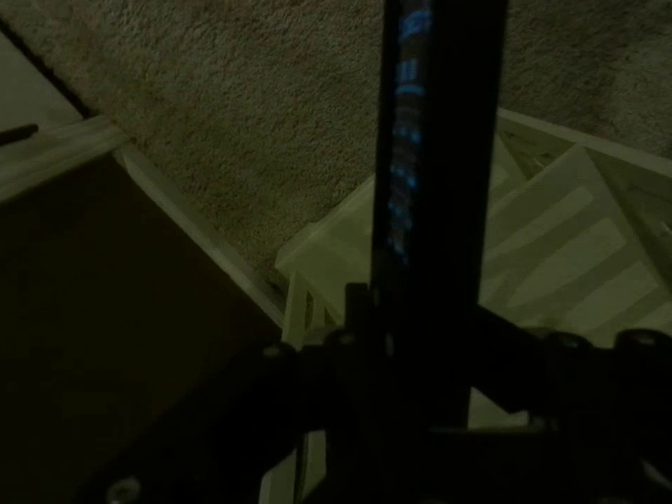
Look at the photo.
camera depth of the spot at (151, 265):
0.677 m
range to the spot at (42, 104):
0.722 m
direct distance the spot at (162, 324)–the spot at (42, 104):
0.386 m
the spot at (659, 153) compared to the spot at (162, 324), nearer:
The spot at (162, 324)
estimated depth of the spot at (187, 358):
0.607 m
camera depth of the spot at (117, 323):
0.545 m
